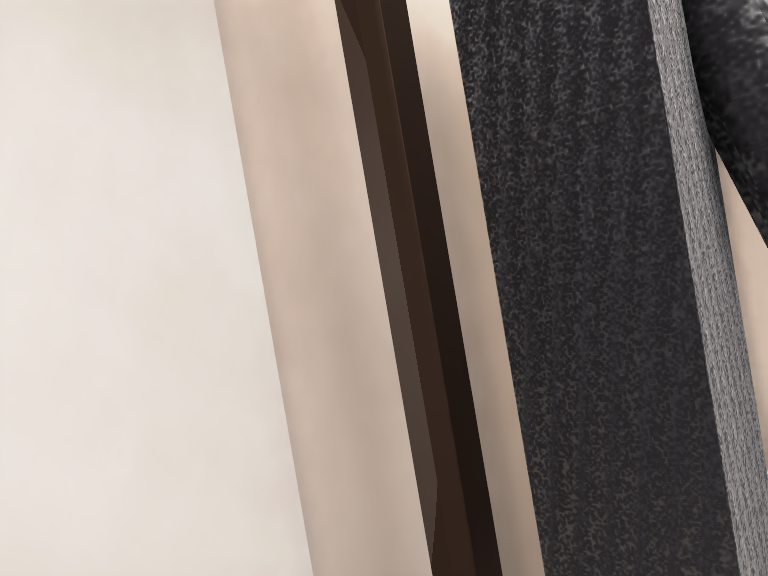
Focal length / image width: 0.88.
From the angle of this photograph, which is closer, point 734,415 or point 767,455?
point 734,415

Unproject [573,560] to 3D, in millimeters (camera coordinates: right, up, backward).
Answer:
(182, -261, -654)

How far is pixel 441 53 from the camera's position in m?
0.840

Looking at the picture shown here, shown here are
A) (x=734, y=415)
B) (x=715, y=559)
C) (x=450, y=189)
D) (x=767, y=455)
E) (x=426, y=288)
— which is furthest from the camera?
(x=767, y=455)

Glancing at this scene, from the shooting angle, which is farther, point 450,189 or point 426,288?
point 450,189

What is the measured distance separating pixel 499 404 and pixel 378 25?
514mm

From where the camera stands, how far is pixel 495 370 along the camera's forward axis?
33.40 inches

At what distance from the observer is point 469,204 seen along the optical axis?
33.40 inches

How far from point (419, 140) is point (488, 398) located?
0.423m

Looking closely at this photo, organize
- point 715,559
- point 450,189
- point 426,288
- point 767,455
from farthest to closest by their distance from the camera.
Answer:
point 767,455
point 450,189
point 715,559
point 426,288

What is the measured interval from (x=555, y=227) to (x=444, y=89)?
29.3cm

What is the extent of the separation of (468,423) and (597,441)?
188mm

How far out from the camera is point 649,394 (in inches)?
23.28

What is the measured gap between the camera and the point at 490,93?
64.9 cm

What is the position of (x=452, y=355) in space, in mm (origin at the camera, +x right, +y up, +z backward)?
(50, -49, -493)

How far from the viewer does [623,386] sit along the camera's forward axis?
604mm

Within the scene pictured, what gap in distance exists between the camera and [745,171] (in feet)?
2.104

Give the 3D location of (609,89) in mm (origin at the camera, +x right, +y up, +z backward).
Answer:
(192, 169, -582)

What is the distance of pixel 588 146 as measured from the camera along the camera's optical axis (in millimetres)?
598

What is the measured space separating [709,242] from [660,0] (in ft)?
0.712

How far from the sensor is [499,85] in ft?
2.108

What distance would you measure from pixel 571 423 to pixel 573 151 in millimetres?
250

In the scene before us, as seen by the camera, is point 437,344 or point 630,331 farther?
point 630,331
